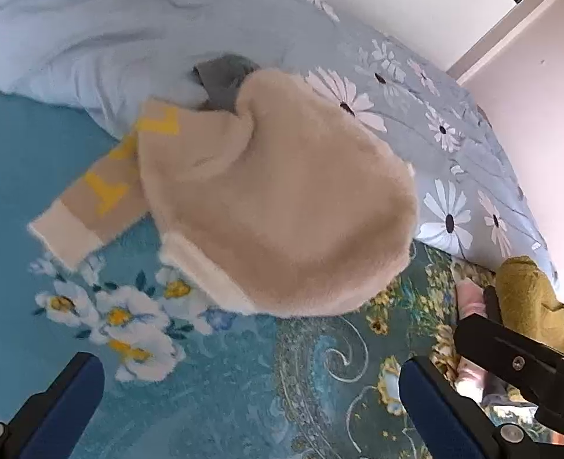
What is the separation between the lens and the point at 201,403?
34.7cm

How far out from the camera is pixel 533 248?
75.0 cm

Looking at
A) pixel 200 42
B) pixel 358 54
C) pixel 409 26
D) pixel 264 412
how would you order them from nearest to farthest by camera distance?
1. pixel 264 412
2. pixel 200 42
3. pixel 358 54
4. pixel 409 26

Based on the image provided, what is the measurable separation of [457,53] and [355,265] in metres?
1.32

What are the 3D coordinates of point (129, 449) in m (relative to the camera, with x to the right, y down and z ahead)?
(-0.148, 0.222, 0.286)

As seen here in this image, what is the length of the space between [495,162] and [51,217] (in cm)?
105.1

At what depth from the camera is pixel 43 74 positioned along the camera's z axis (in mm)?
384

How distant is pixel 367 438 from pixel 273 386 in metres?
0.17

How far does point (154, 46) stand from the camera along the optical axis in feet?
1.53

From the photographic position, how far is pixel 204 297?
40.7 centimetres

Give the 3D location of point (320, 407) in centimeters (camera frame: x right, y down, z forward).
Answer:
(5.3, 22.5, 41.4)

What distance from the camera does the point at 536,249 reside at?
29.63 inches

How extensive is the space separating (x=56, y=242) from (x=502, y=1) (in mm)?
1627

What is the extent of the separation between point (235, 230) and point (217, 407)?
0.21 metres

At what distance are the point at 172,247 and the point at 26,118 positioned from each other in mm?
289

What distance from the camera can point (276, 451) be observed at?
0.36 metres

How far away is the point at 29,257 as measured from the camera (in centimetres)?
32.5

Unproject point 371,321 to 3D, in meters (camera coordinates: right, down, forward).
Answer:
(0.139, 0.138, 0.521)

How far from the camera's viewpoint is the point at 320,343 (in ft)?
1.51

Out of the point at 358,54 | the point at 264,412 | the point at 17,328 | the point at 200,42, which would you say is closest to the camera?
the point at 17,328

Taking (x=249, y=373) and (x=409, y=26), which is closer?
(x=249, y=373)

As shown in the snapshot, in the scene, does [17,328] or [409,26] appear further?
[409,26]

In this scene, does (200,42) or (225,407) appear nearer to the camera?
(225,407)
